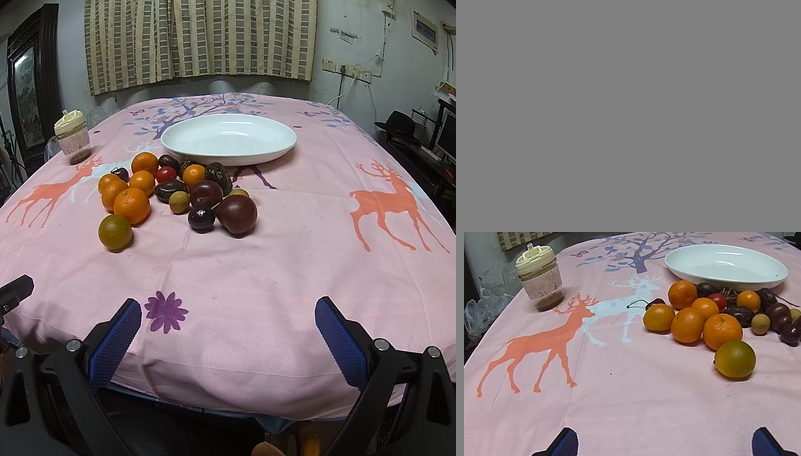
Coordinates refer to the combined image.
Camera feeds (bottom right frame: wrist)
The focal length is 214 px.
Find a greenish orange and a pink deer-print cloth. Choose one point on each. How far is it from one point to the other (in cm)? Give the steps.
Greenish orange: at (735, 360), depth ≈ 19.1 cm
Pink deer-print cloth: at (633, 392), depth ≈ 20.5 cm
Offset in the image plane ≈ 10.1 cm
Depth offset = 20.5 − 19.1 = 1.4 cm
Distance = √(offset in the image plane² + depth offset²) = √(10.1² + 1.4²) = 10.2 cm
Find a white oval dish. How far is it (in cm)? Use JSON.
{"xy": [726, 266], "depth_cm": 42.4}
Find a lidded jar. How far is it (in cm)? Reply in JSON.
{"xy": [540, 280], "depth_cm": 31.6}
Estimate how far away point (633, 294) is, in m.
0.360
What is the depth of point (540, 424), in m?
0.180
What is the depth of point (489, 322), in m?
0.924
